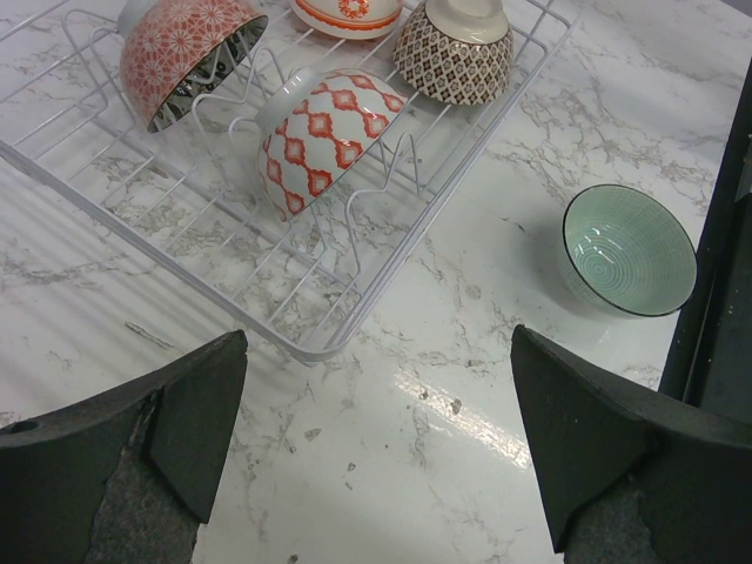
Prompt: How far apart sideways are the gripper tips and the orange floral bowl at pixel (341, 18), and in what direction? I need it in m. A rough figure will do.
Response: Left by 0.04 metres

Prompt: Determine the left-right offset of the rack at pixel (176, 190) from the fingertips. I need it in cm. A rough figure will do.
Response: Left by 16 centimetres

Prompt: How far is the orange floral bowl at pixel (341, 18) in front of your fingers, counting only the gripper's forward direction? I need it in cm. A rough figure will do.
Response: About 37 centimetres

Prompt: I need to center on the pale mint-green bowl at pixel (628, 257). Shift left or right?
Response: Right

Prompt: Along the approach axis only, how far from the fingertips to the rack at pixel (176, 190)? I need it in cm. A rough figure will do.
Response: About 21 centimetres

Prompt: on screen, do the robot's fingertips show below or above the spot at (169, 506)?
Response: Above

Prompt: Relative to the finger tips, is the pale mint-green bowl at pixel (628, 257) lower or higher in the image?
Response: Higher

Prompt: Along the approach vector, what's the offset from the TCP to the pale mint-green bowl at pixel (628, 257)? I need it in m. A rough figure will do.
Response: About 0.18 metres

